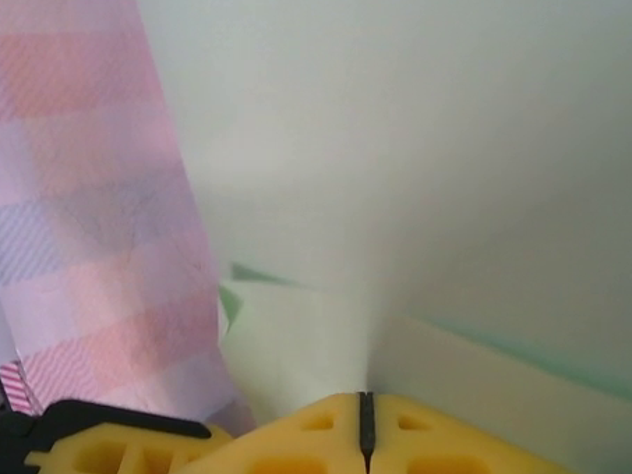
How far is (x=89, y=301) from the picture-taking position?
25.2cm

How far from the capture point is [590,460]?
0.062 metres

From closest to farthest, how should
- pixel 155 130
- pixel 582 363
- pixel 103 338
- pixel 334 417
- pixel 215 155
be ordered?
pixel 582 363, pixel 334 417, pixel 215 155, pixel 155 130, pixel 103 338

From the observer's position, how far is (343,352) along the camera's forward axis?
0.094 metres

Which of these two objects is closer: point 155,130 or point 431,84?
point 431,84

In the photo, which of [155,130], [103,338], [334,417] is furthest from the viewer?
[103,338]

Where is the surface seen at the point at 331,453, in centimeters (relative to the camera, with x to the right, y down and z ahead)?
(0.2, 2.8, 7.0)

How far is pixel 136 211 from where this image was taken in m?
0.167

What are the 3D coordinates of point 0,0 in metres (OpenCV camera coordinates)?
(-0.125, -0.094, 0.224)

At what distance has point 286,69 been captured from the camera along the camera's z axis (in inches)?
3.21

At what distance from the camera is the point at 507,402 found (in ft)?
0.227

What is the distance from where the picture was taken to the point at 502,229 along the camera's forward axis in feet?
0.201

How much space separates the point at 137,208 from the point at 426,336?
0.375 ft

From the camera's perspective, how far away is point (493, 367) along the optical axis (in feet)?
0.225

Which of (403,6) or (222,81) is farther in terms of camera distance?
(222,81)

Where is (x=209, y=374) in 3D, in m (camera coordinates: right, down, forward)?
(-0.030, 0.039, 0.158)

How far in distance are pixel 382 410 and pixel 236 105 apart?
0.055 m

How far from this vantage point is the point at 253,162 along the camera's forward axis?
0.096 m

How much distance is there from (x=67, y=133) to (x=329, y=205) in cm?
15.3

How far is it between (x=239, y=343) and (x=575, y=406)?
3.14 inches

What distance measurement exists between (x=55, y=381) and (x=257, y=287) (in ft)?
1.235

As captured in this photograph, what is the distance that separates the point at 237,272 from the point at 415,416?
0.050m

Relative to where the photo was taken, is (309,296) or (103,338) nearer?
(309,296)
